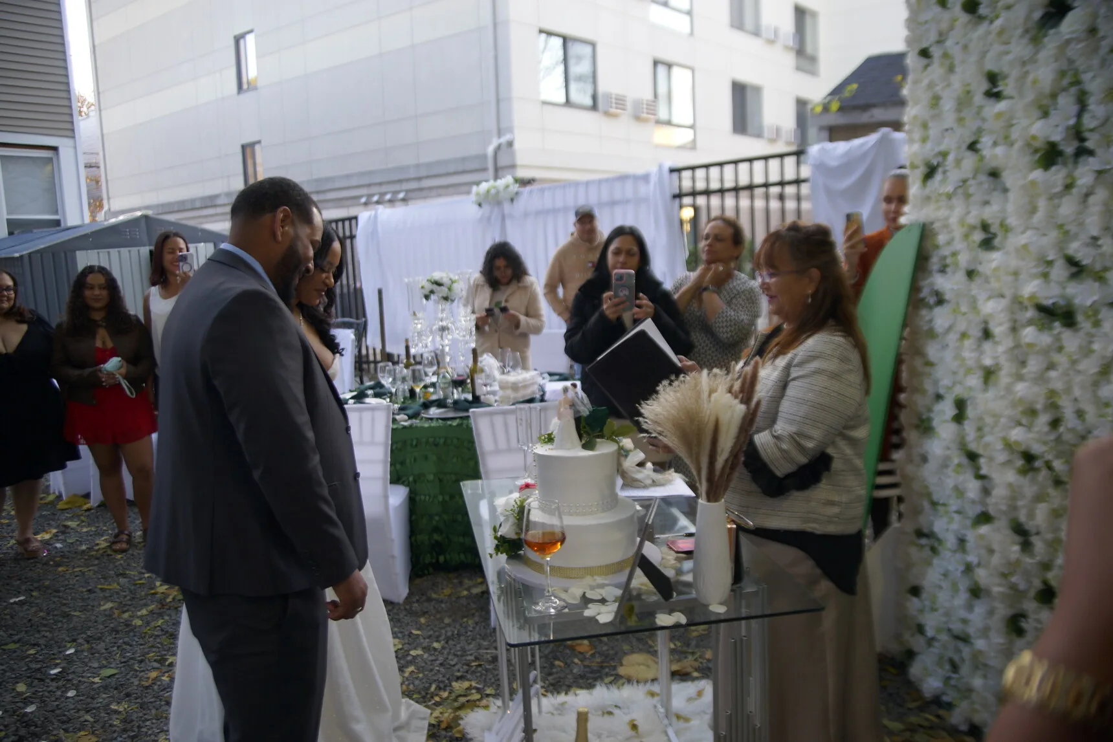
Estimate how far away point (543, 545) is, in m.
1.827
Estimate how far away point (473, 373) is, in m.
4.672
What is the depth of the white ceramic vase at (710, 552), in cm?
172.9
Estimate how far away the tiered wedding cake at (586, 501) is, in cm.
189.8
